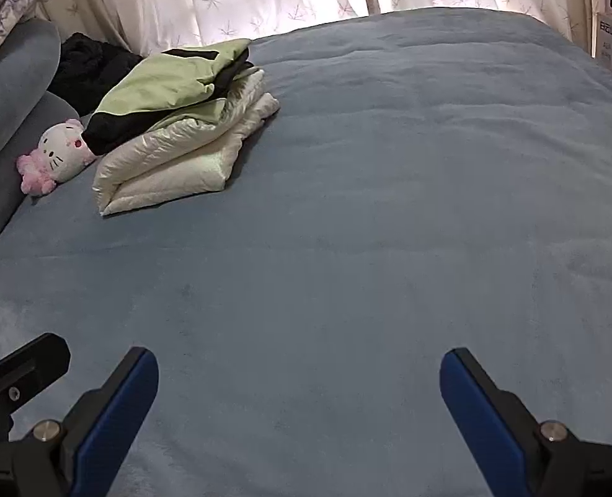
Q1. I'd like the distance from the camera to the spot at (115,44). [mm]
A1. 1238 millimeters

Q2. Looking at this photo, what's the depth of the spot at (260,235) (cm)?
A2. 46.4 centimeters

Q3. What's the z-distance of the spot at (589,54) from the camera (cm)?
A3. 92.7 centimeters

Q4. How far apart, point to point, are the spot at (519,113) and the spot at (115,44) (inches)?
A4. 57.3 inches

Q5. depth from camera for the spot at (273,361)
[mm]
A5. 338 millimeters

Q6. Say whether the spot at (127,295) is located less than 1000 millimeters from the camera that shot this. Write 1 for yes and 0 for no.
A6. 1

